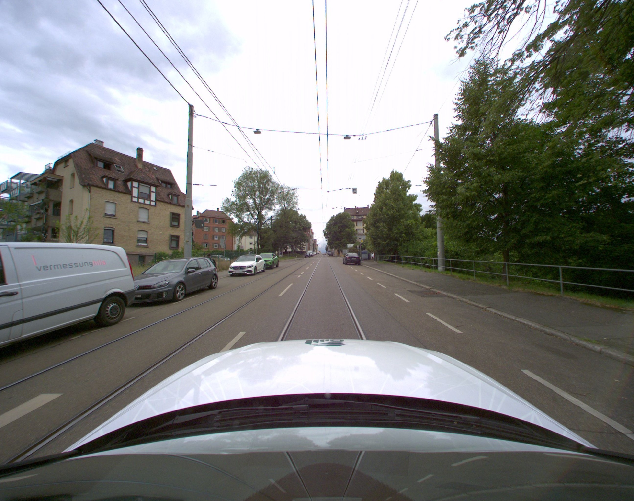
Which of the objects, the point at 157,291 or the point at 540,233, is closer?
the point at 157,291

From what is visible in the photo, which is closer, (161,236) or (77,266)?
(77,266)

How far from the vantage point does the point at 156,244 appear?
1256 inches

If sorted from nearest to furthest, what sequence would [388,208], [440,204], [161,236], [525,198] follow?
1. [525,198]
2. [440,204]
3. [388,208]
4. [161,236]

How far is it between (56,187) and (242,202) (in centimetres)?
2653

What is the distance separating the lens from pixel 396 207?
24.8 m

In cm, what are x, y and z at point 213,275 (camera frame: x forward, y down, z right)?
(1068, 118, -484)

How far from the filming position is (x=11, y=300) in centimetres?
367

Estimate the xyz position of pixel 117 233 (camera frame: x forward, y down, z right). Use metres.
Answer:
(28.05, -1.78, -24.12)

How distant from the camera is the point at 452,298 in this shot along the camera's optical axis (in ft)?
26.3

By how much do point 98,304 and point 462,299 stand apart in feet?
31.7

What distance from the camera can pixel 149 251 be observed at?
31.2 meters

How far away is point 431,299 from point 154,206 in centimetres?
3613

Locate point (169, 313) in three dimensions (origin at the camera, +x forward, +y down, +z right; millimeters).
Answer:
(6237, 1663, -4003)

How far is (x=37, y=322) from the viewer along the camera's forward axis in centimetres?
399

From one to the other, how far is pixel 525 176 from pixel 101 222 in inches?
1466

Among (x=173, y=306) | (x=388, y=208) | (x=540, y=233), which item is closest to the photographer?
(x=173, y=306)

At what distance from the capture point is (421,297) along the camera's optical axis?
26.8ft

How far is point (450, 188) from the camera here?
9.98 meters

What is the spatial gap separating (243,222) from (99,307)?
4748cm

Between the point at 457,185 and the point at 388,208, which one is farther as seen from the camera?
the point at 388,208

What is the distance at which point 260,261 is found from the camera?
1802 centimetres

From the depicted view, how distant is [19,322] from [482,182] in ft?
41.4
